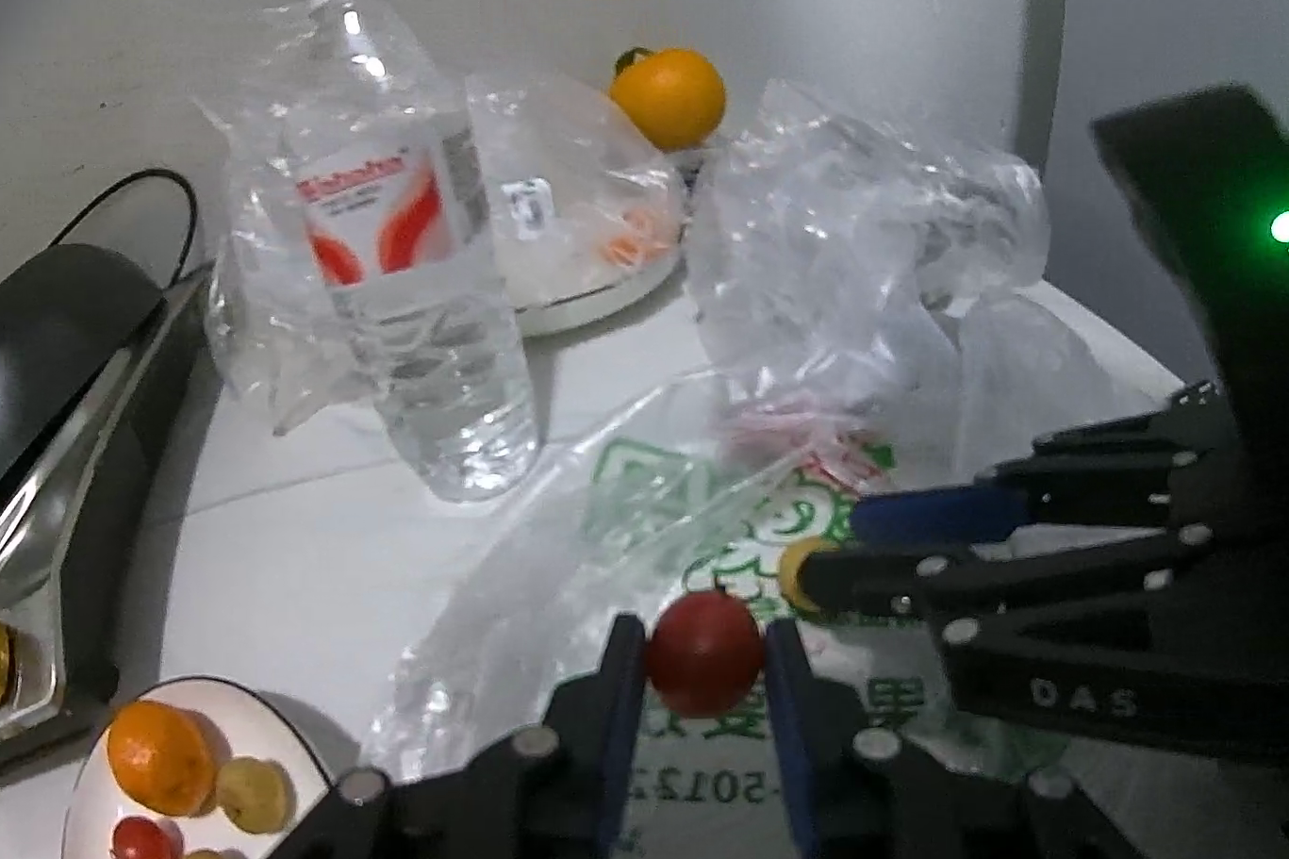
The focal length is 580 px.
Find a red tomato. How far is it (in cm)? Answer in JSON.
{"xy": [706, 641], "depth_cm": 11.3}
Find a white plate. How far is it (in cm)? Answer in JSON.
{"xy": [240, 718], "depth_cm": 13.8}
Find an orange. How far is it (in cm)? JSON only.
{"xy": [669, 92], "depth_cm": 37.0}
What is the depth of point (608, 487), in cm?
19.7
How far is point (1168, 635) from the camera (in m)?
0.069
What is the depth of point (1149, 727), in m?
0.067
